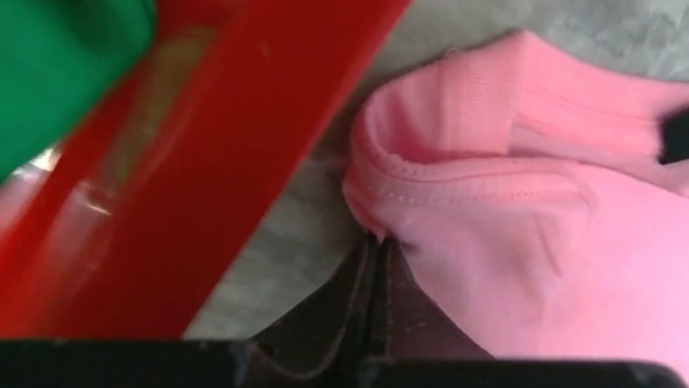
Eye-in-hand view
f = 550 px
The side of the gripper that the pink cloth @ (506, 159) is on is the right.
